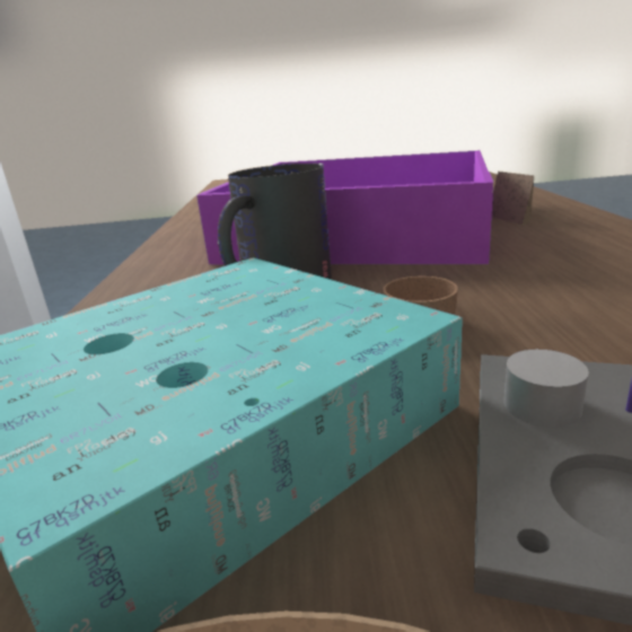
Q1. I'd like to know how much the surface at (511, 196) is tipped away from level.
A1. 78°

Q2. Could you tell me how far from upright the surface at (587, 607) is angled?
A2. 0°

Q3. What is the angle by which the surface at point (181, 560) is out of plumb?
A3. 0°

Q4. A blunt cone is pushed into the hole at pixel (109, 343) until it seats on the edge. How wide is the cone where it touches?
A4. 2 cm

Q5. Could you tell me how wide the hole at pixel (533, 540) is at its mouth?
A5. 1 cm

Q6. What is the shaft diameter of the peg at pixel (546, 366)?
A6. 3 cm

